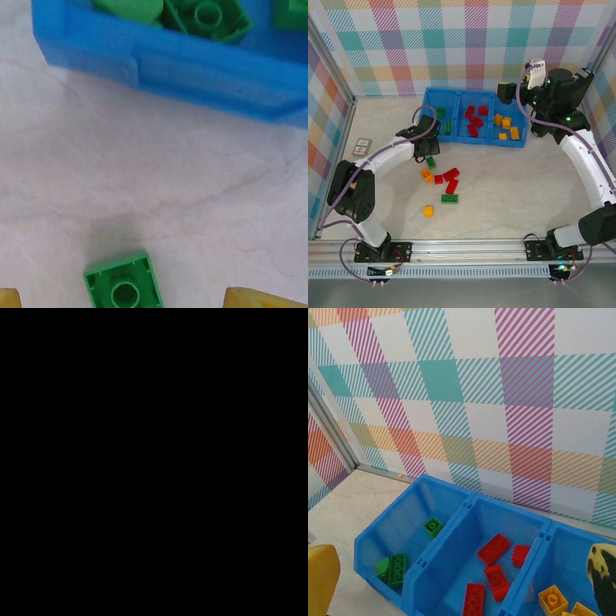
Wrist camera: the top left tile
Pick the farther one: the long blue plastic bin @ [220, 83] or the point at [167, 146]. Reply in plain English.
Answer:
The point at [167, 146] is deeper.
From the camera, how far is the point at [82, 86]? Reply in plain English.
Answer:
Somewhere near 18.6 cm.
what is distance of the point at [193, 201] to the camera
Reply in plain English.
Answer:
It's about 18.6 cm away.
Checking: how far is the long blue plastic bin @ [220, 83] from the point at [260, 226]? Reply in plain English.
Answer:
I get 8.4 cm.
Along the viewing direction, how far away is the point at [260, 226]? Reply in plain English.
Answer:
Approximately 18.8 cm.
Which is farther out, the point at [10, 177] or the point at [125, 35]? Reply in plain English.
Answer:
the point at [10, 177]
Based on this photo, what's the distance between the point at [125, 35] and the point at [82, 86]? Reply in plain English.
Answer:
Looks like 6.2 cm.
